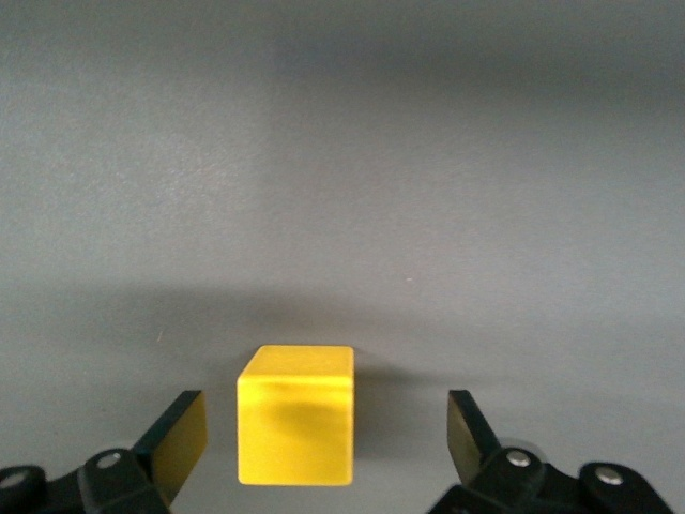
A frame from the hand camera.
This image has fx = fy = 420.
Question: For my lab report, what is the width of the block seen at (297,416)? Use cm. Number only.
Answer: 5.0

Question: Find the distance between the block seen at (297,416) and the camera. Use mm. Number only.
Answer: 175

